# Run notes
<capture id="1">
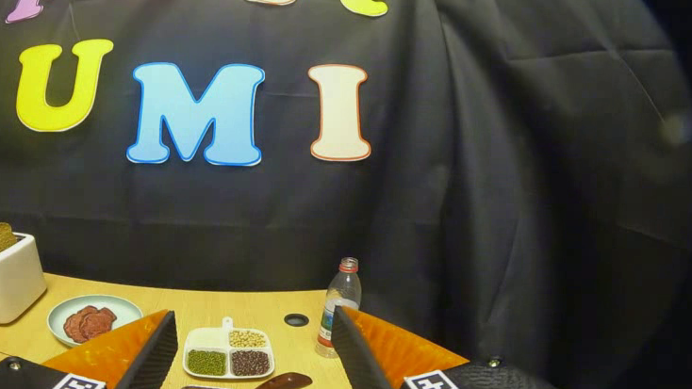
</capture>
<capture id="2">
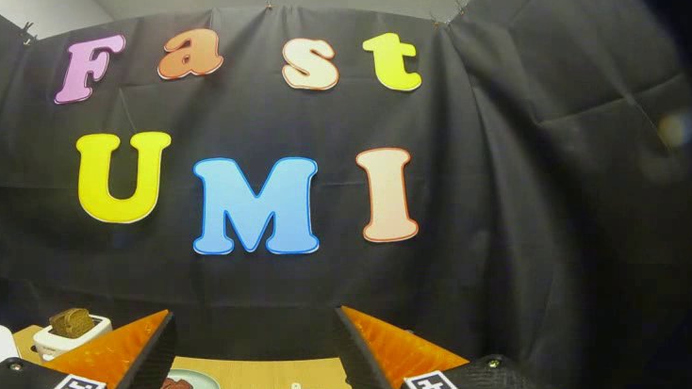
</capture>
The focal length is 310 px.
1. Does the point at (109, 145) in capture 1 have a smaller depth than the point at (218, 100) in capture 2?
yes
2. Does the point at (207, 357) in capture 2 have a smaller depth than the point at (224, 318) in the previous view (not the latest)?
no
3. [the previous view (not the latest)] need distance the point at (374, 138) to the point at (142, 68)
70.9cm
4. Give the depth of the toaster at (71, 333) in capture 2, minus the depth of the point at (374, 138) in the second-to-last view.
-48.3cm
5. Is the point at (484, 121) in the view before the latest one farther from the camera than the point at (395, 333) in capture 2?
yes
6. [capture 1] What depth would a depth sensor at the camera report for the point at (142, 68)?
63.5cm
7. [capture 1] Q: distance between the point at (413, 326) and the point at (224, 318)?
55.0cm
